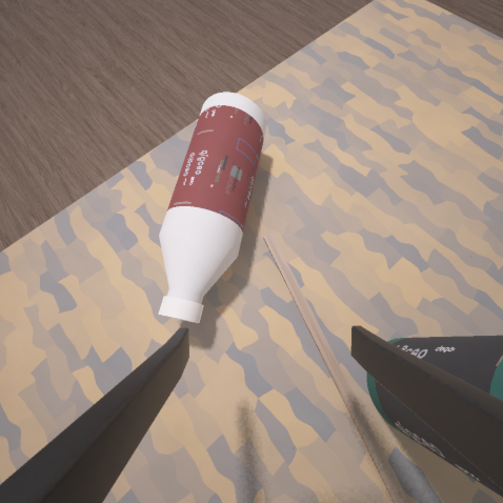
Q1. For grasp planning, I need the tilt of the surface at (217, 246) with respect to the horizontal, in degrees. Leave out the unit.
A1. 49

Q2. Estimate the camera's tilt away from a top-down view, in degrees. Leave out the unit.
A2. 20

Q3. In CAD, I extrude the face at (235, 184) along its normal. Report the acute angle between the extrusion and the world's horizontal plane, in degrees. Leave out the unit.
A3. 47

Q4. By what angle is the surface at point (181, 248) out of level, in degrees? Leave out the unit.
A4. 28

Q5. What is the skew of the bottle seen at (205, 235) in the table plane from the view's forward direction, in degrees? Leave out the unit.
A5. 15

